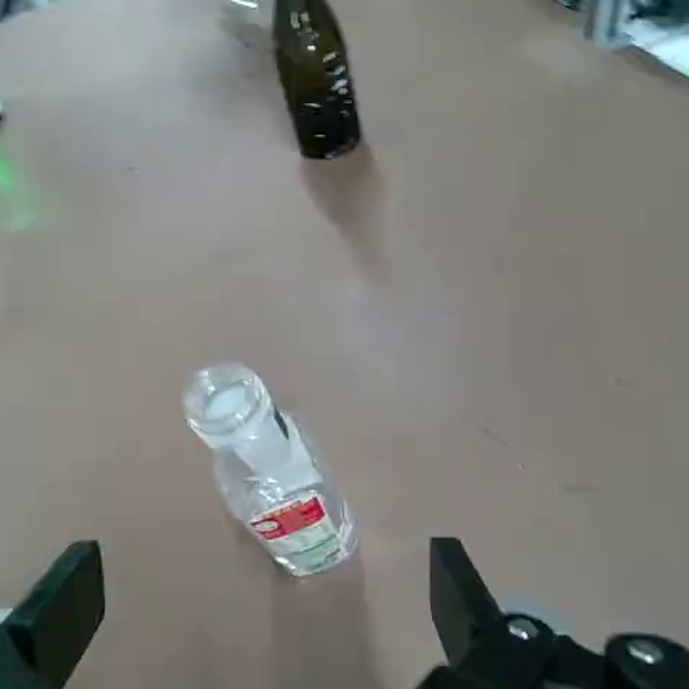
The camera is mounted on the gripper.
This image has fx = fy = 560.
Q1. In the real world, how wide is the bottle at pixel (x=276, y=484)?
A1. From the image, the width of the bottle at pixel (x=276, y=484) is estimated at 6 centimeters.

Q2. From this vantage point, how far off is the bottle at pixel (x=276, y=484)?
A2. The bottle at pixel (x=276, y=484) appears at a camera distance of 29 centimeters.

